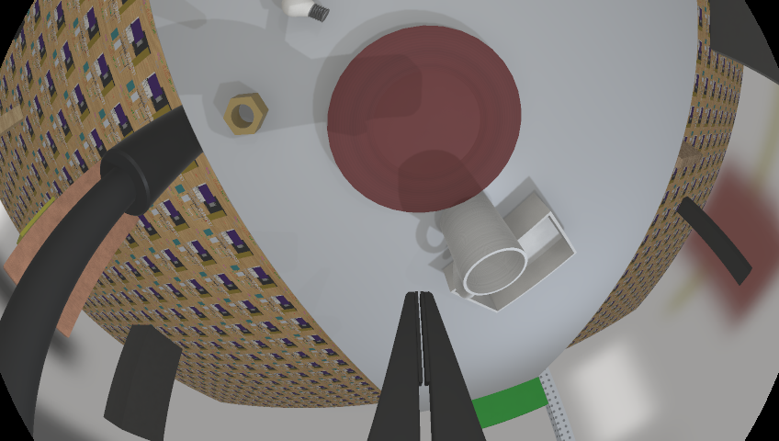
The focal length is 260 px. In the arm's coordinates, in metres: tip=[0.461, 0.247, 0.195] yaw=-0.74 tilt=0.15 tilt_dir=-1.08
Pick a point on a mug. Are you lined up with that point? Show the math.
Mug: pixel (478, 241)
Going straight down, the gripper lands at: (384, 153)
Offset right in the picture ≈ 0.076 m
Offset up in the picture ≈ -0.061 m
Picture right, in the arm's axes = (cos(yaw), sin(yaw)) = (cos(-0.74), sin(-0.74)) = (0.738, -0.674)
Picture up, in the arm's axes = (-sin(yaw), cos(yaw)) = (0.674, 0.738)
Move = offset right × picture right + offset up × picture up = 0.076 × (0.738, -0.674) + (-0.061) × (0.674, 0.738) = (0.015, -0.096) m
New position = tip + move = (0.461, 0.247) + (0.015, -0.096) = (0.476, 0.151) m
Length of the move = √(0.015² + (-0.096)²) = 0.097 m
Lined up (within 0.02 m)? 0.097 ≥ 0.02, so no
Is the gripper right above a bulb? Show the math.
Bulb: pixel (304, 9)
Going straight down, the gripper lands at: (384, 153)
Offset right in the picture ≈ -0.054 m
Offset up in the picture ≈ 0.128 m
Picture right, in the arm's axes = (cos(yaw), sin(yaw)) = (cos(-0.74), sin(-0.74)) = (0.738, -0.674)
Picture up, in the arm's axes = (-sin(yaw), cos(yaw)) = (0.674, 0.738)
Move = offset right × picture right + offset up × picture up = -0.054 × (0.738, -0.674) + 0.128 × (0.674, 0.738) = (0.046, 0.131) m
New position = tip + move = (0.461, 0.247) + (0.046, 0.131) = (0.507, 0.378) m
Length of the move = √(0.046² + 0.131²) = 0.139 m
Lined up (within 0.02 m)? 0.139 ≥ 0.02, so no
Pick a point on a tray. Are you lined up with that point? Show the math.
Tray: pixel (536, 247)
Going straight down, the gripper lands at: (384, 153)
Offset right in the picture ≈ 0.222 m
Offset up in the picture ≈ -0.154 m
Picture right, in the arm's axes = (cos(yaw), sin(yaw)) = (cos(-0.74), sin(-0.74)) = (0.738, -0.674)
Picture up, in the arm's axes = (-sin(yaw), cos(yaw)) = (0.674, 0.738)
Move = offset right × picture right + offset up × picture up = 0.222 × (0.738, -0.674) + (-0.154) × (0.674, 0.738) = (0.060, -0.263) m
New position = tip + move = (0.461, 0.247) + (0.060, -0.263) = (0.521, -0.016) m
Length of the move = √(0.060² + (-0.263)²) = 0.270 m
Lined up (within 0.02 m)? 0.270 ≥ 0.02, so no
